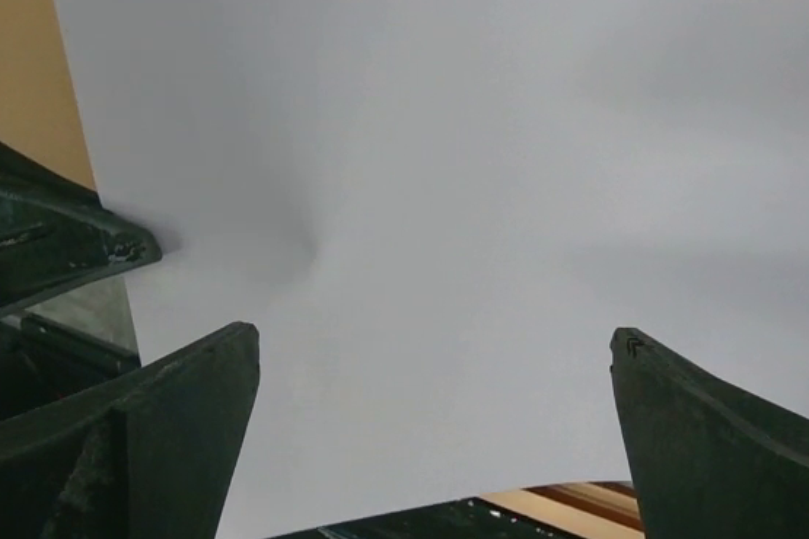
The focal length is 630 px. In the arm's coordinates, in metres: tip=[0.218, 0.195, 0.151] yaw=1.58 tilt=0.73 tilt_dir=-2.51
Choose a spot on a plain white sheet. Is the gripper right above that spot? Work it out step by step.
Plain white sheet: at (489, 134)
Spot straight below the gripper: (586, 223)
Error right in the image ~ -0.038 m
Error up in the image ~ 0.034 m
Image right, in the arm's axes = (cos(yaw), sin(yaw)) = (cos(1.58), sin(1.58)) = (-0.009, 1.000)
Image up, in the arm's axes = (-sin(yaw), cos(yaw)) = (-1.000, -0.009)
Move = error right * image right + error up * image up = -0.038 * (-0.009, 1.000) + 0.034 * (-1.000, -0.009) = (-0.034, -0.038) m
Goal = tip + move = (0.218, 0.195) + (-0.034, -0.038) = (0.184, 0.157) m
Distance to move = sqrt((-0.034)**2 + (-0.038)**2) = 0.051 m
Lined up (within 0.02 m)? 0.051 >= 0.02, so no
